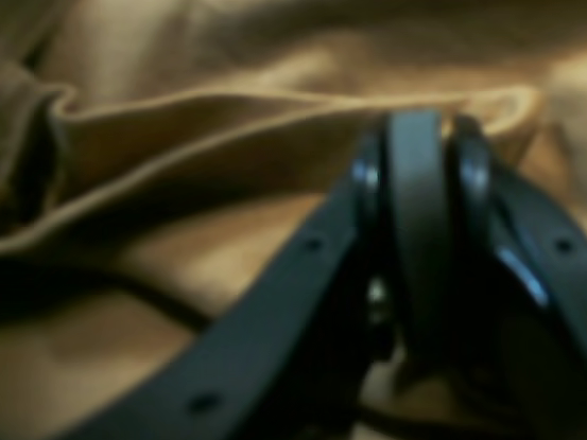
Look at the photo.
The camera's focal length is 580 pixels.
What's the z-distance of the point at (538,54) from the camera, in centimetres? 12.3 centimetres.
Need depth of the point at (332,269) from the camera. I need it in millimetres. 80 millimetres.
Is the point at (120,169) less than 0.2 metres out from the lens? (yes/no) Yes.
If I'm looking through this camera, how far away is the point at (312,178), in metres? 0.135 metres.
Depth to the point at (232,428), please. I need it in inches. 2.3 inches.
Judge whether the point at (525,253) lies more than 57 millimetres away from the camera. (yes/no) Yes.
